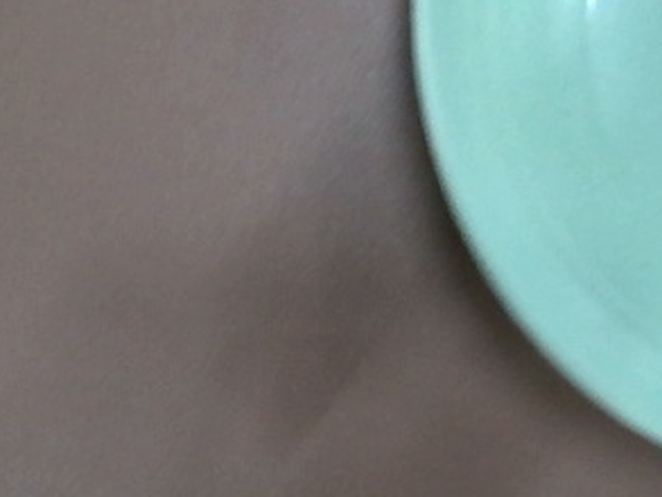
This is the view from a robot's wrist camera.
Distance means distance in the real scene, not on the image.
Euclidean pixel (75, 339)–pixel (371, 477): 0.075 meters
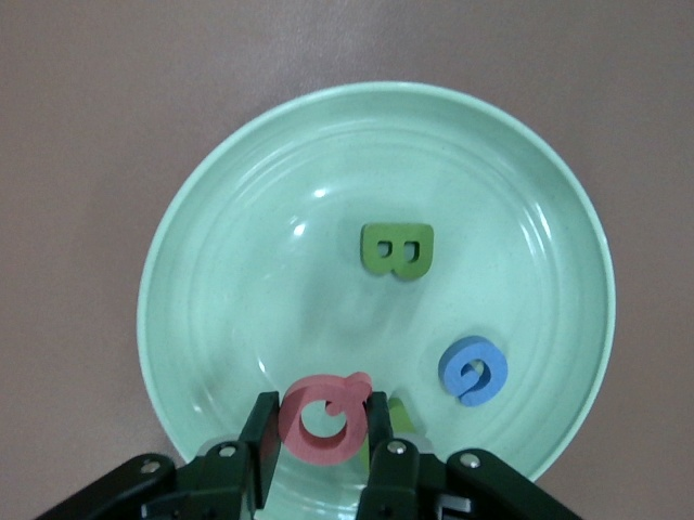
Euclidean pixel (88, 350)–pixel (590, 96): 0.255 meters
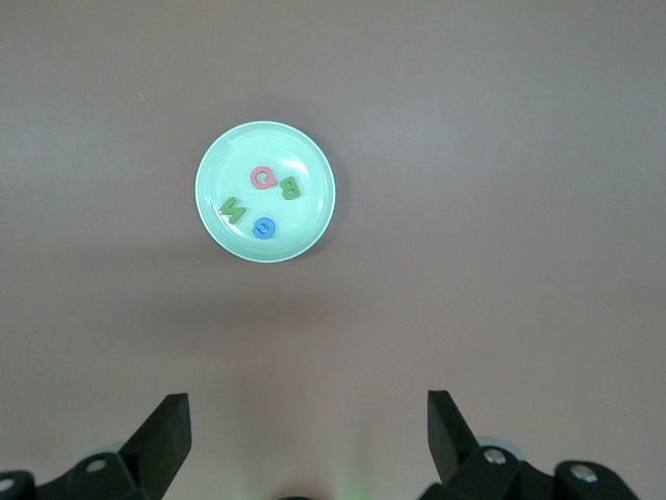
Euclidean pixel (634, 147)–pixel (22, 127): 0.888 meters
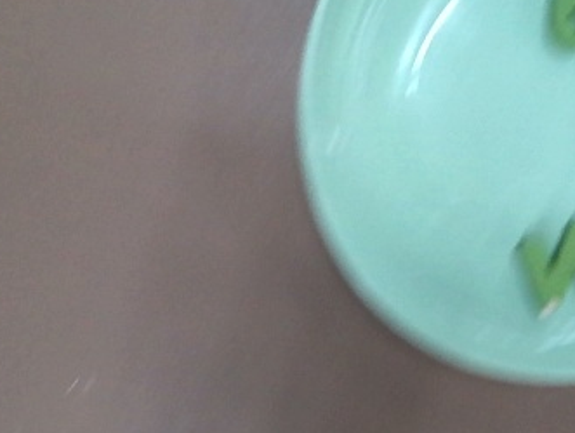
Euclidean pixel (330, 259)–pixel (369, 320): 0.030 meters
